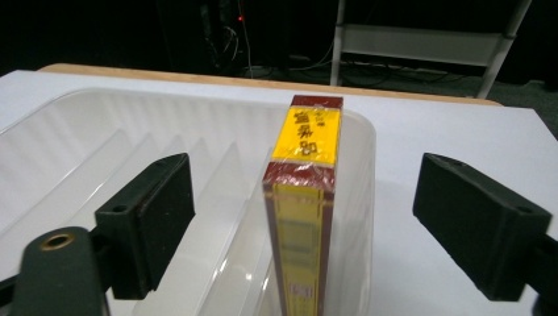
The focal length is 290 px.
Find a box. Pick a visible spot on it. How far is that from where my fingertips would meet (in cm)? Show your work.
Where the fingertips would meet: at (301, 174), depth ≈ 11.2 cm
Box: at (299, 177), depth ≈ 9.1 cm
Ahead = object depth - fingertip depth = 9.1 - 11.2 = -2.1 cm
Right of the fingertips ≈ -0.2 cm
Down from the fingertips ≈ 0.0 cm
Total distance = sqrt(ahead^2 + right^2 + down^2) = sqrt((-2.1)^2 + (-0.2)^2 + 0.0^2) = 2.1 cm
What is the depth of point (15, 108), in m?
0.40
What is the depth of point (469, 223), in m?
0.08
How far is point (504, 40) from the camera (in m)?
1.27
